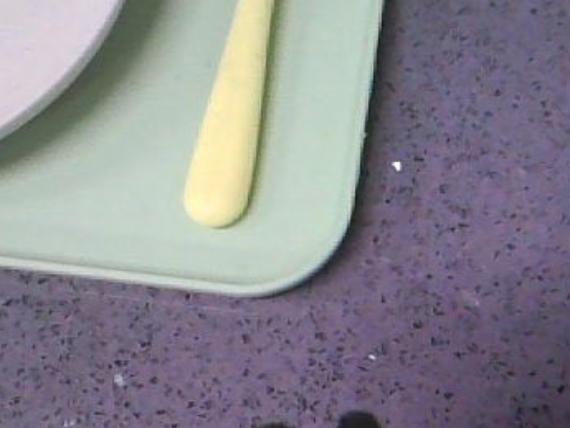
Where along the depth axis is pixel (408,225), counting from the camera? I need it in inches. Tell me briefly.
I'd say 10.8 in.
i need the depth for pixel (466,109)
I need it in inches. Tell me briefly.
Estimated at 11.4 in.
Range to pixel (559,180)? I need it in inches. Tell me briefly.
Looks like 10.8 in.
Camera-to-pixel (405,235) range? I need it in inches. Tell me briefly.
Estimated at 10.8 in.
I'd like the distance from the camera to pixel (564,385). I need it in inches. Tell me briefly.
9.8 in or so.
